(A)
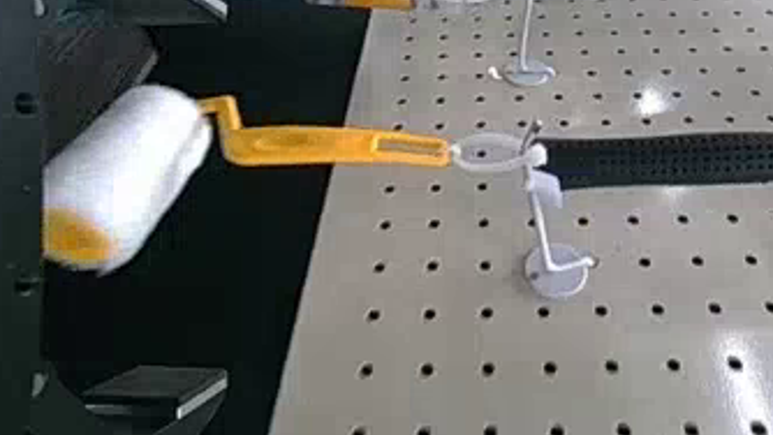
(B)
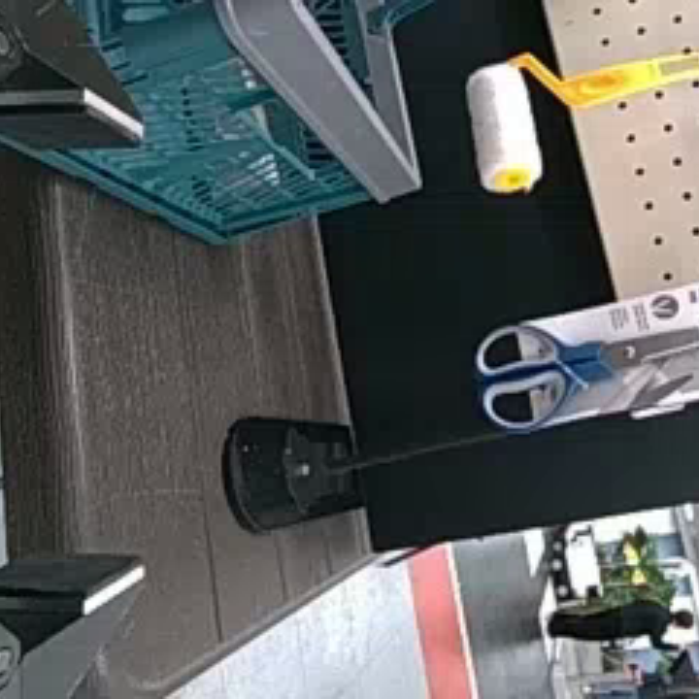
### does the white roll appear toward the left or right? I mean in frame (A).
Left

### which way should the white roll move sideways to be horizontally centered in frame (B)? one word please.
Left

